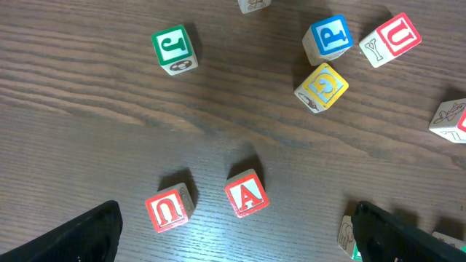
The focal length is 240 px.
Find the true width of the wooden cube located at x=170, y=206. Use millimeters. Leave out the unit.
37
How far back from the lens is the wooden cube located at x=170, y=206 in millimeters? Leave out the unit.
199
